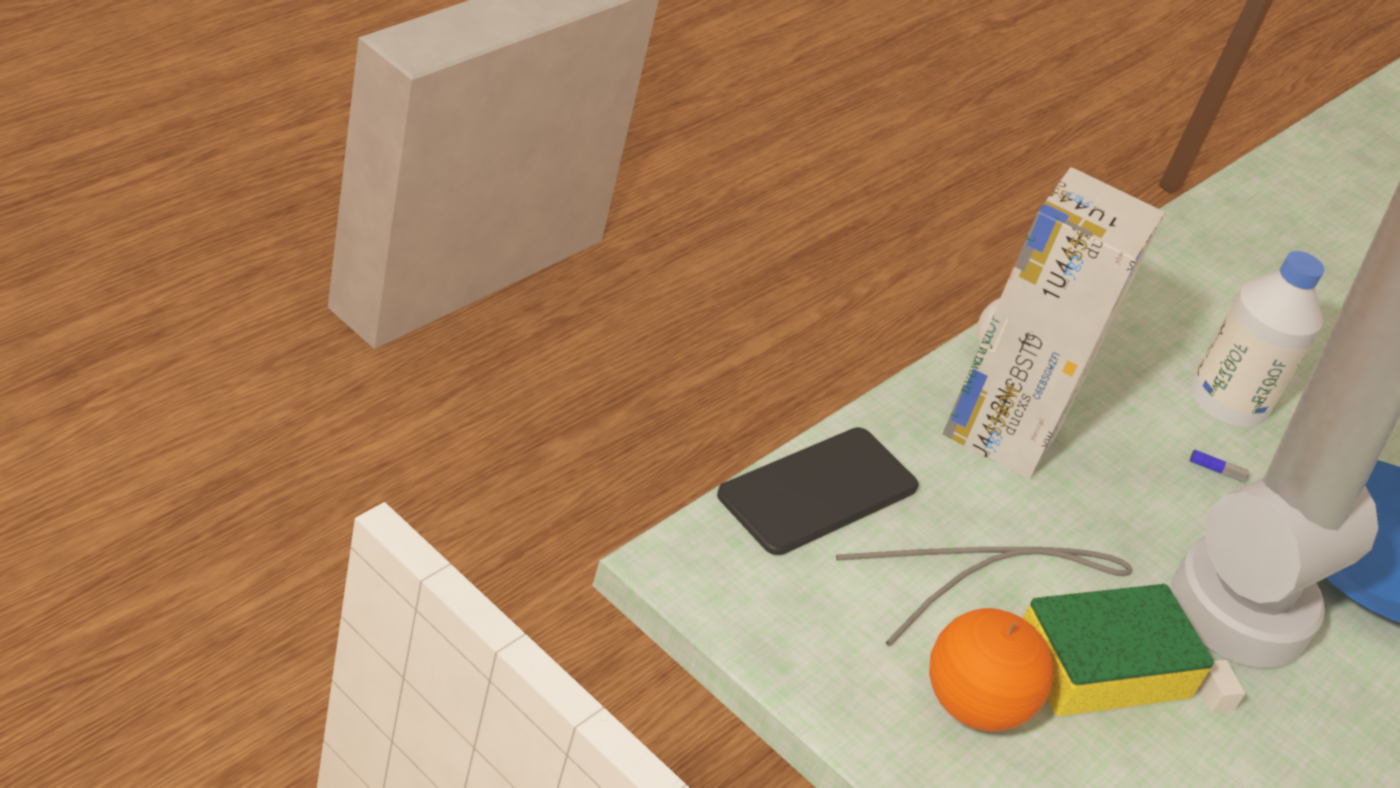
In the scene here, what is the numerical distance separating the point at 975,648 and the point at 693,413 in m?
1.548

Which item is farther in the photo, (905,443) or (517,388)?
(517,388)

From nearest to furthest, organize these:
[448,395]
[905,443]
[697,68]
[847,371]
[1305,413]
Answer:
[1305,413] → [905,443] → [448,395] → [847,371] → [697,68]

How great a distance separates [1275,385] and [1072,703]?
38.3 cm

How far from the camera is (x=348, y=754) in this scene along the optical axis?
1108mm

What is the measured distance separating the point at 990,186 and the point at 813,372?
0.668 meters

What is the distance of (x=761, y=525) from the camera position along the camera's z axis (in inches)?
50.49

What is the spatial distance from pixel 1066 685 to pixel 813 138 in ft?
7.100

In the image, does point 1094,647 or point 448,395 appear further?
point 448,395

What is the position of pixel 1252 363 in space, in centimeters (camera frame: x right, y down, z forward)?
(42.7, -2.4, 145.0)

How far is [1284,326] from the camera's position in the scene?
1425mm

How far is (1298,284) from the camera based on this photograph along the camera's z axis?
4.649 feet

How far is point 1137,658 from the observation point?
122.5 centimetres

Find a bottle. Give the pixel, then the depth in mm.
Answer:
(1261, 343), 1437 mm

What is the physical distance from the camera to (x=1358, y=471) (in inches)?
47.51

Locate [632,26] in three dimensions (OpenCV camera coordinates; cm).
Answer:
(-9.5, -51.6, 263.1)

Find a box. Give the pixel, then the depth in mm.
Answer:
(1051, 320), 1304 mm

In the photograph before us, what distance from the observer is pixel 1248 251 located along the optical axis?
167.8 centimetres

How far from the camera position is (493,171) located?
2593mm
